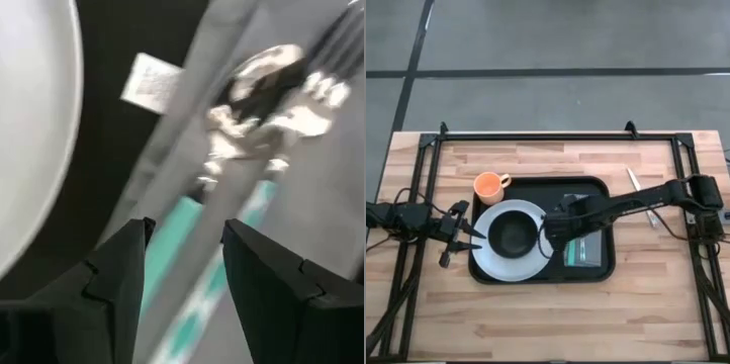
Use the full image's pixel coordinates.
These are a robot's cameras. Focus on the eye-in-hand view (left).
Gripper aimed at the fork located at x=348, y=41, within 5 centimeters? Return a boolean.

False

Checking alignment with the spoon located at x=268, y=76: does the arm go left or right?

Right

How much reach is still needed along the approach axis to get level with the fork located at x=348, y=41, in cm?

9.3 centimeters

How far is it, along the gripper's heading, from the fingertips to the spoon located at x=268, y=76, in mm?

82 millimeters

